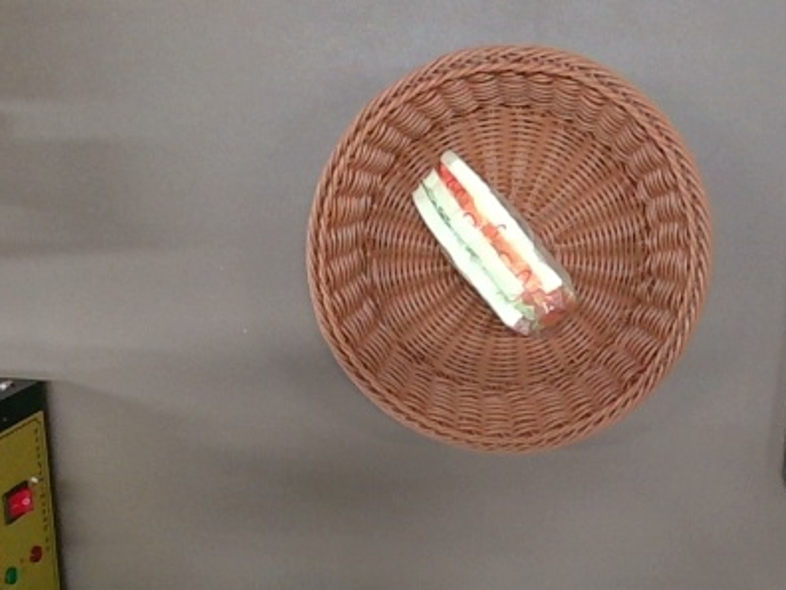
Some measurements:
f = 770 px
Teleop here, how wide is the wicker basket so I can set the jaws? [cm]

About 29.0 cm, judging by the image.

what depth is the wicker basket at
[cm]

Looks like 58.3 cm.

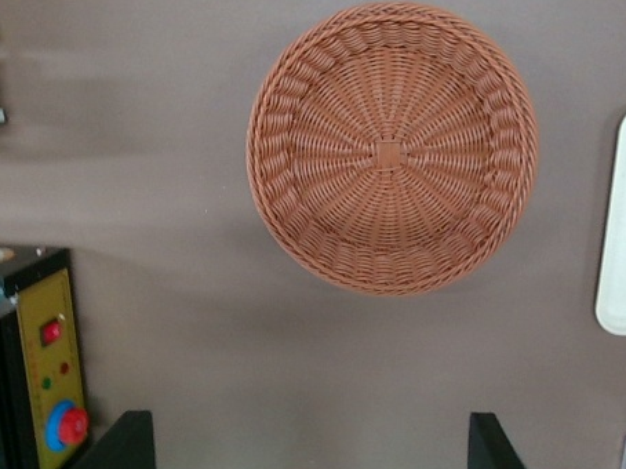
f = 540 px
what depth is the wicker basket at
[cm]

Looks like 57.4 cm.

